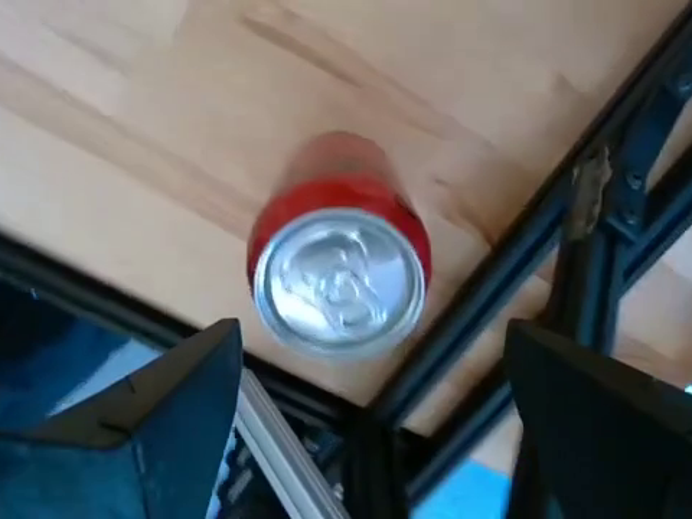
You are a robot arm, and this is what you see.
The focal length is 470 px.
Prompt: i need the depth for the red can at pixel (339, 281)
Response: 0.160 metres

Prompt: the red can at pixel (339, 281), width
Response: 0.062 metres

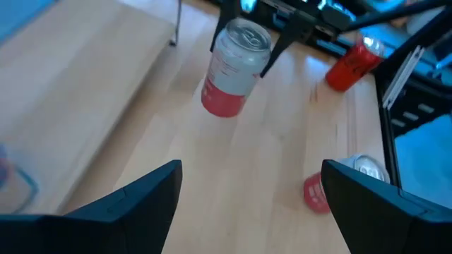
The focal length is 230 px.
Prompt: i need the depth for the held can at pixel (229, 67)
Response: 0.268 metres

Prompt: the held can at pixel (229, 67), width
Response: 0.064 metres

